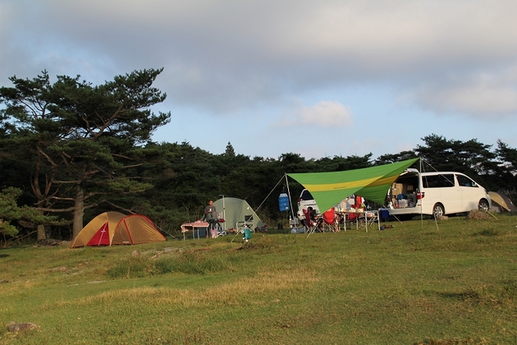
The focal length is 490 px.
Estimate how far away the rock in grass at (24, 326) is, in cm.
565.2
